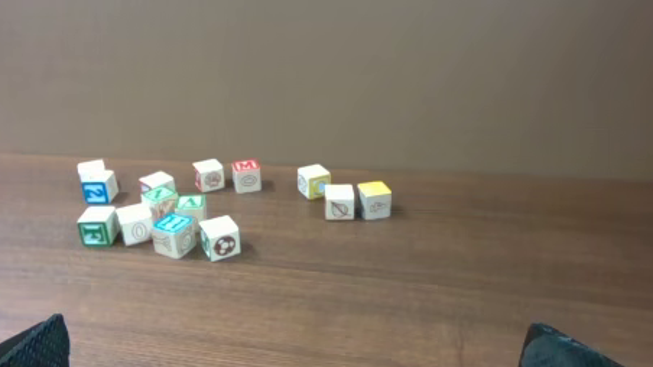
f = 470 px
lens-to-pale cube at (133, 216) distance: 18 inches
